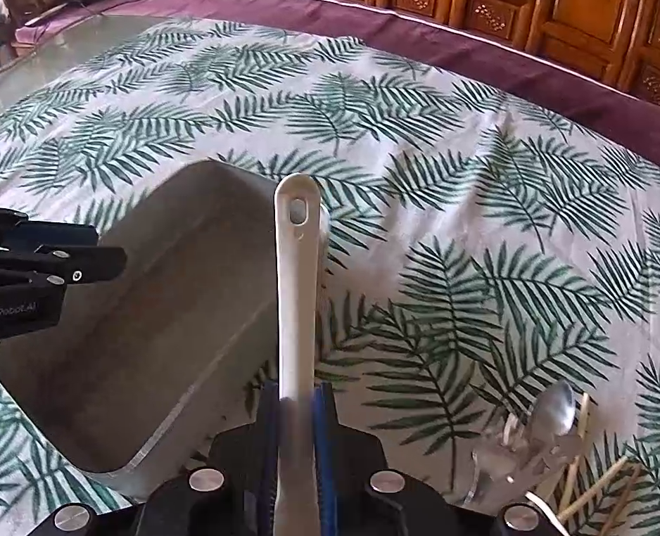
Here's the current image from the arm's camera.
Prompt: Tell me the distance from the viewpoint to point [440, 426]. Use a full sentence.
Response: From the viewpoint of this photo, point [440, 426] is 24 centimetres away.

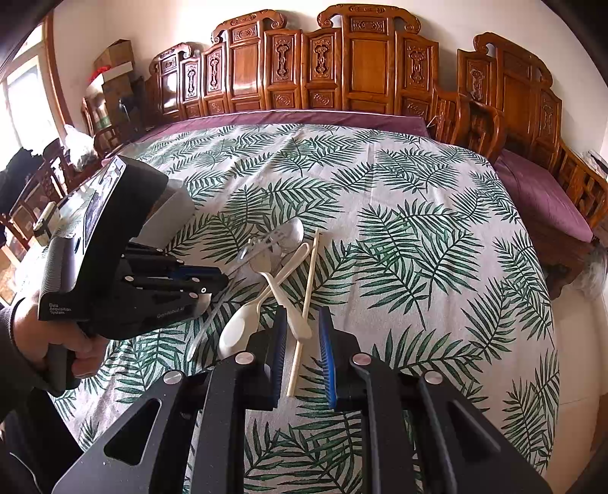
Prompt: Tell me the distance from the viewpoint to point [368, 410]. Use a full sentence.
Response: From the viewpoint of this photo, point [368, 410] is 6 centimetres away.

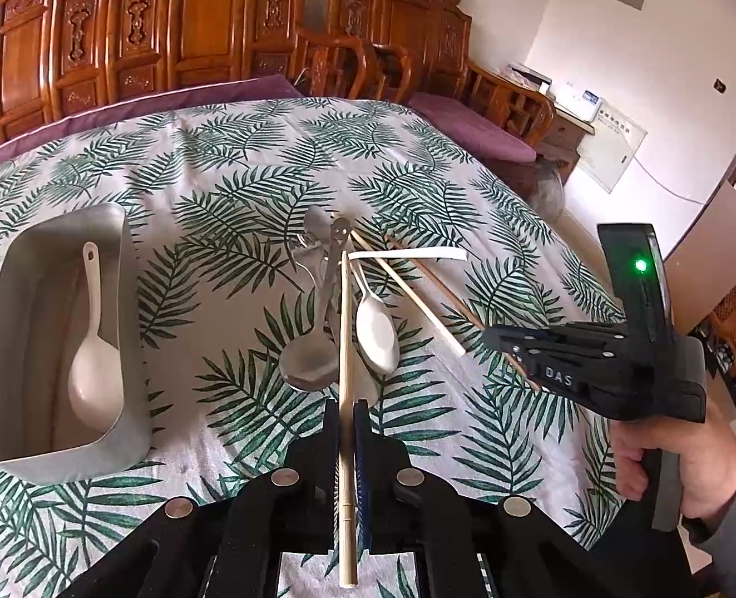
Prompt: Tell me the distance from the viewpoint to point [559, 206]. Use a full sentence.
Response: From the viewpoint of this photo, point [559, 206] is 160 centimetres away.

